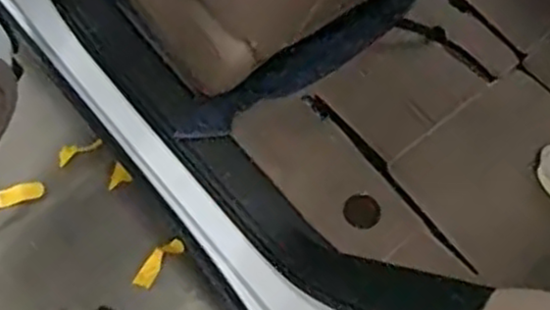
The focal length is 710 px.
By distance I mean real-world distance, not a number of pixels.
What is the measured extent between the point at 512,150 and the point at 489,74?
150mm

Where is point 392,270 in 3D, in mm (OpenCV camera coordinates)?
(159, 155, 953)

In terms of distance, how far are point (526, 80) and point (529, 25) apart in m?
0.134

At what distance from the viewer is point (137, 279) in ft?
4.790

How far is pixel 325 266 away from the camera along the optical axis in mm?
1042

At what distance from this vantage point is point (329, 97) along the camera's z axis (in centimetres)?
127.0

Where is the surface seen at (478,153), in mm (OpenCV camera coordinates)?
(356, -3, 1232)

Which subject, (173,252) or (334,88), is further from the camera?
(173,252)

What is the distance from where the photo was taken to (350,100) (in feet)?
4.181

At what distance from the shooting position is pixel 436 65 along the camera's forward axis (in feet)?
4.201

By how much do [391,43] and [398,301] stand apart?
543 millimetres

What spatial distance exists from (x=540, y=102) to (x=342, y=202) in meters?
0.380

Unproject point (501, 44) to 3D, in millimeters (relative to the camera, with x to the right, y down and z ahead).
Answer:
(417, -203, 1300)

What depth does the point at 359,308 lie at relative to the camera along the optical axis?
0.967 meters

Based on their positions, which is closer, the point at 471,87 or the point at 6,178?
the point at 471,87

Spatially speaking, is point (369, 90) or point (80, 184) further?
point (80, 184)

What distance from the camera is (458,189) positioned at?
1240 millimetres

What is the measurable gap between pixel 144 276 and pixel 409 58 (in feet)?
2.264

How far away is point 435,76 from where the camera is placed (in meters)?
1.272

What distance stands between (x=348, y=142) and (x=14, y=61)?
656 mm

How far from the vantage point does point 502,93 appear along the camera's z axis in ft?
4.057
